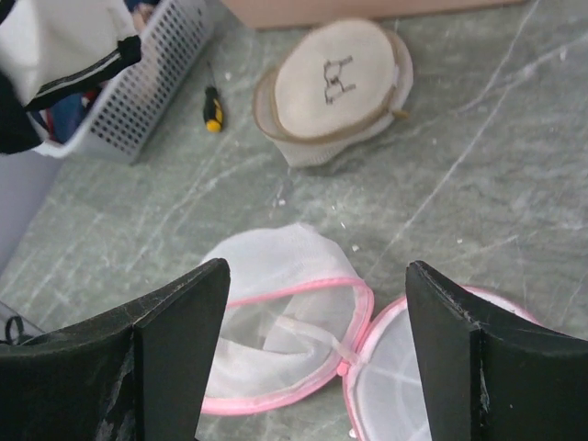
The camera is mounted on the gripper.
I'd like to know which is nearer the camera: the spot at 16,236 or the spot at 236,141. Use a full sentence. Between the spot at 16,236 and the spot at 236,141, the one closer to the camera is the spot at 236,141.
Find the real distance, not the image one, between the spot at 73,189 and the spot at 485,40. Use a full sentence. As the crow flies, the spot at 73,189 to the spot at 485,40 is 0.662m.
Which one is deeper in the image, the spot at 485,40 or the spot at 503,356? Use a full sentence. Out of the spot at 503,356 and the spot at 485,40, the one further from the camera is the spot at 485,40.
Need depth of the spot at 190,122 from the camera. Use a full sentence. The camera sees the spot at 190,122 at a depth of 0.607m.
